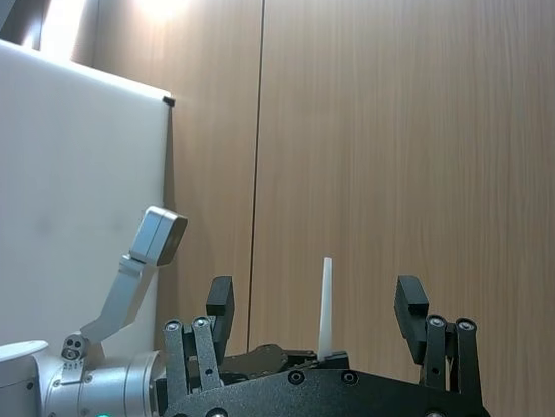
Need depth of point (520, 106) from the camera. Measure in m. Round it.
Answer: approx. 0.41 m
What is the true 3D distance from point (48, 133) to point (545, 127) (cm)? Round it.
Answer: approx. 84 cm
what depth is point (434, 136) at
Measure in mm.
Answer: approx. 483 mm
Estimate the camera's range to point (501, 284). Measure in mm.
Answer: approx. 416 mm
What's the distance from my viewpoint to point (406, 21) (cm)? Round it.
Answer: approx. 52 cm
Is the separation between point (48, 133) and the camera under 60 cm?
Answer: no
